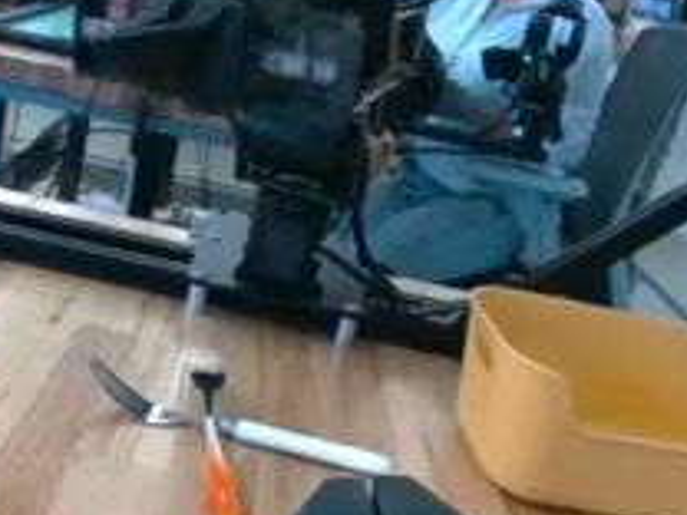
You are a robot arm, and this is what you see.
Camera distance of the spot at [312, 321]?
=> 755 mm
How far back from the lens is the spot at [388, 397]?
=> 666 mm
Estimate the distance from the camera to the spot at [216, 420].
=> 569 mm
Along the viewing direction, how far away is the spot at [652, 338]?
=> 687 mm
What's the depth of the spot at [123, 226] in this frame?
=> 843 mm
